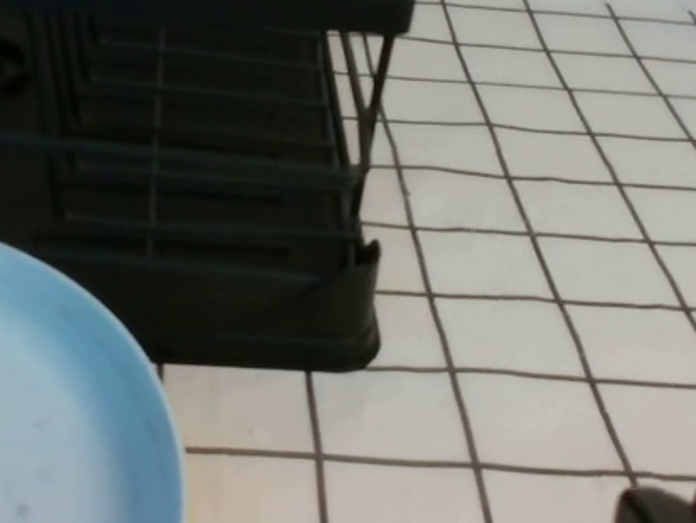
point (x=583, y=333) vs point (x=42, y=520) nearer camera - Point (x=42, y=520)
the bare worktop at (x=553, y=284) depth estimate - 39.3 cm
point (x=317, y=417) depth value - 32.2 cm
point (x=275, y=358) camera range - 33.4 cm
distance from camera to point (x=213, y=419) - 31.3 cm
